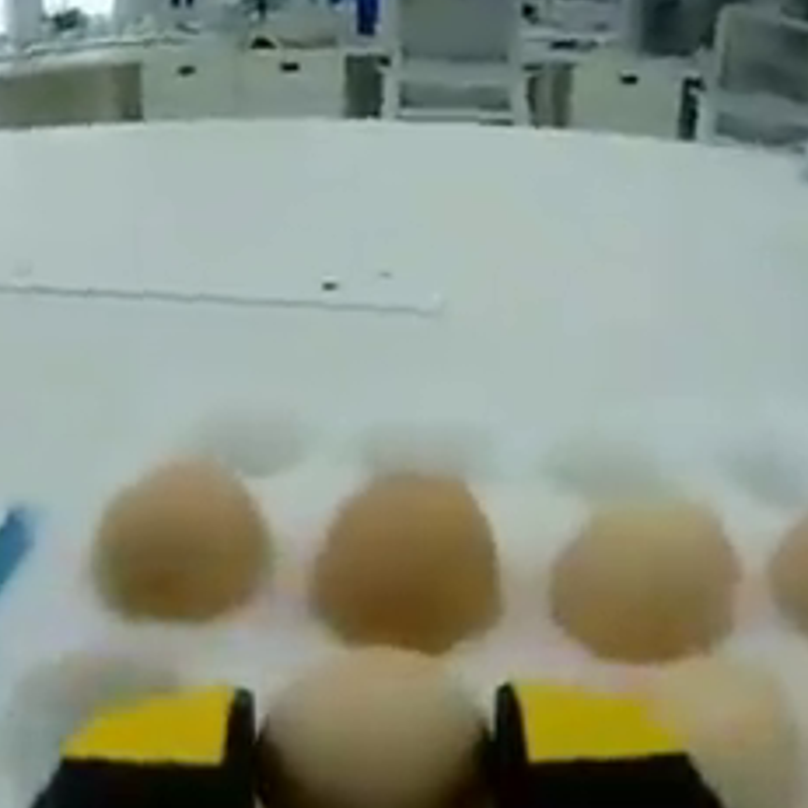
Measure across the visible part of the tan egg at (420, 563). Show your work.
Actual size ≈ 3.8 cm
Opposite edges: (316, 563), (498, 563)
Size in pixels = 498 - 316 = 182 px
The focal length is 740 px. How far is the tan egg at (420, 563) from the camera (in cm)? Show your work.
Depth = focal length × actual size / size in pixels = 740 × 3.8 / 182 = 15.5 cm
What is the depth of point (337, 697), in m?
0.106
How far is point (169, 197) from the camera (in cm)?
57.9
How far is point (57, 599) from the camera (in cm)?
14.4
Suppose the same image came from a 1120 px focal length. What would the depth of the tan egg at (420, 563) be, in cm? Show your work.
Depth = focal length × actual size / size in pixels = 1120 × 3.8 / 182 = 23.4 cm
